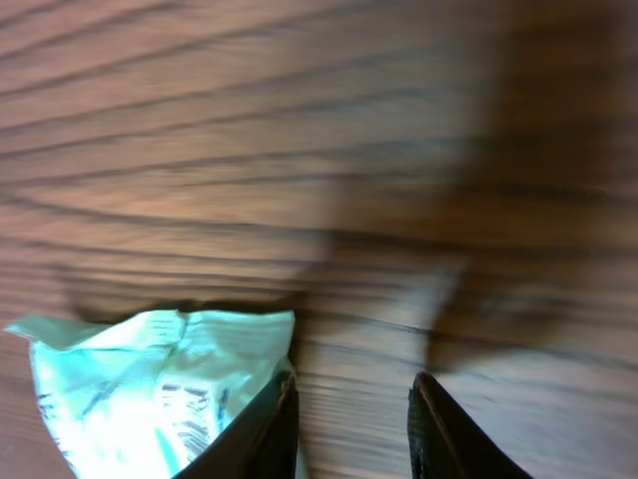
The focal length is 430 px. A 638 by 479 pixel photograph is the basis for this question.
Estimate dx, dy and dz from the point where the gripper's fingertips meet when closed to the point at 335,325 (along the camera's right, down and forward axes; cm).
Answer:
(-0.3, -1.4, 1.0)

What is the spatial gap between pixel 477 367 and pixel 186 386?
0.069 metres

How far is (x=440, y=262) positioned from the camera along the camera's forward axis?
8.8cm

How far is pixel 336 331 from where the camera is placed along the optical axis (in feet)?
0.347

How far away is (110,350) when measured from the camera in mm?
117

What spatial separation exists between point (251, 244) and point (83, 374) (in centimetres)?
5.8

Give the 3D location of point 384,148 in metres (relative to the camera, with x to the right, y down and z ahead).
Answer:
(0.013, -0.018, 0.083)

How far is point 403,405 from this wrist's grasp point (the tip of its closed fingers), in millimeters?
21

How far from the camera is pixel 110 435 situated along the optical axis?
11.4cm

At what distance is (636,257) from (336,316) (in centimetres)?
6.3

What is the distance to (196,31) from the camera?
87mm

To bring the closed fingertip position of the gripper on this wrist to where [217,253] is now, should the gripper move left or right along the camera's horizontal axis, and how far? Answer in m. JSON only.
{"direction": "left", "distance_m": 0.032}

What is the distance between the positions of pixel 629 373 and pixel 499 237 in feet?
0.131

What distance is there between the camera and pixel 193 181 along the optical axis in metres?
0.102

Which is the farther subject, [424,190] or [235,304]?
[235,304]

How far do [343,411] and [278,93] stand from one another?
8.3 cm

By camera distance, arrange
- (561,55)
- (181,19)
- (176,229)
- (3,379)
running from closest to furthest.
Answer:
(561,55), (181,19), (176,229), (3,379)

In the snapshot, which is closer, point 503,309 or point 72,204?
point 503,309

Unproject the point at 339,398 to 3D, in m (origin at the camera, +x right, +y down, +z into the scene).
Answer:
(0.006, 0.042, 0.115)

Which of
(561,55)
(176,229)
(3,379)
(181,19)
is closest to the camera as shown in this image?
(561,55)

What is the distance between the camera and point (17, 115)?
0.112 m

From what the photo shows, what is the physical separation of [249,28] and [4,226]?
10.0 centimetres

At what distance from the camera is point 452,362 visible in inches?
3.84

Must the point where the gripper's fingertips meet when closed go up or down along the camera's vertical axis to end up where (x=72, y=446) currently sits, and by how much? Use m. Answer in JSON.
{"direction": "down", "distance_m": 0.020}

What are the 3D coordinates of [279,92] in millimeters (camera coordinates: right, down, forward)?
(-8, -29, 86)

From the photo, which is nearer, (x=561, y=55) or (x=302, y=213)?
(x=561, y=55)

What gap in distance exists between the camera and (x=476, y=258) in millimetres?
85
